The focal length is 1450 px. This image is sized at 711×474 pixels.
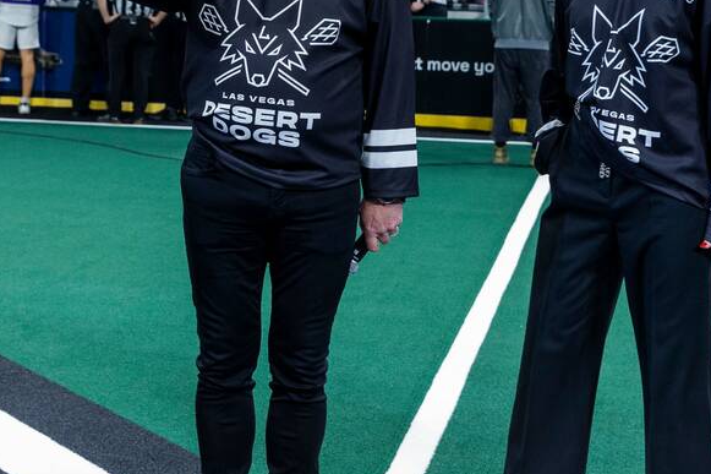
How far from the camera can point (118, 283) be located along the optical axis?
8.05 meters

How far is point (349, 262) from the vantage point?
13.8ft

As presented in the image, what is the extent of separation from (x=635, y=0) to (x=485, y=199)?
23.9ft

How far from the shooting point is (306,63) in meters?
4.00

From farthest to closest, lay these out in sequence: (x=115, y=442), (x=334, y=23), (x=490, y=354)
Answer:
(x=490, y=354) > (x=115, y=442) > (x=334, y=23)

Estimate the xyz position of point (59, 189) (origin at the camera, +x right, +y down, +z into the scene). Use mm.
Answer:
(-2308, -373, 11359)

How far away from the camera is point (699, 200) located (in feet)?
13.5

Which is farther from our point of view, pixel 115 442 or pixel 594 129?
pixel 115 442

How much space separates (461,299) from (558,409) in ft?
11.5

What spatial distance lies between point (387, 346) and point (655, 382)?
8.98 feet

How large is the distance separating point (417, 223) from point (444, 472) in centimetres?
505

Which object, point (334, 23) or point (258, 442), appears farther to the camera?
point (258, 442)

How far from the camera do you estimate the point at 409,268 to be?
862cm

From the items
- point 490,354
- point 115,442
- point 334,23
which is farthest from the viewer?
point 490,354

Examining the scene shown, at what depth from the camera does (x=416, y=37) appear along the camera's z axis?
51.2 ft

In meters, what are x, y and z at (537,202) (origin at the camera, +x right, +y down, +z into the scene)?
(1.41, -0.27, 11.23)

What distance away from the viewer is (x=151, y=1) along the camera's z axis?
4.07 meters

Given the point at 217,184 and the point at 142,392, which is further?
the point at 142,392

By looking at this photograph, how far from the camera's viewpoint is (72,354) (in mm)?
6604

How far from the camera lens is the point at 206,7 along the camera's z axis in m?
4.04

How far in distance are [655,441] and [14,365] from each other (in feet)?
10.6

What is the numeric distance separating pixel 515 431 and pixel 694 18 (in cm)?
137

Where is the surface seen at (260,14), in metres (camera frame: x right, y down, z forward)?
(-0.26, -0.61, 3.98)
